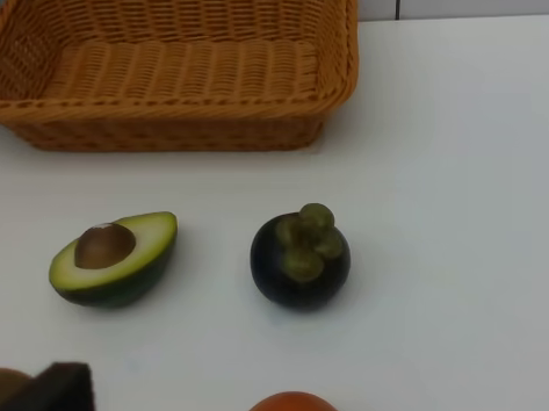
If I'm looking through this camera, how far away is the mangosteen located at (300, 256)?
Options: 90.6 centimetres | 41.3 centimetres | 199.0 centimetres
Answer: 41.3 centimetres
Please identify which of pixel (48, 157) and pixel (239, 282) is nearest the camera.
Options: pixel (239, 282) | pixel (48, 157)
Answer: pixel (239, 282)
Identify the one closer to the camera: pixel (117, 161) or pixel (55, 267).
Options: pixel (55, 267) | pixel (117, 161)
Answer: pixel (55, 267)
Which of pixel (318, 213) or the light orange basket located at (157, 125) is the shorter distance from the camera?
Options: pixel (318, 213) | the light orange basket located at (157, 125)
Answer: pixel (318, 213)
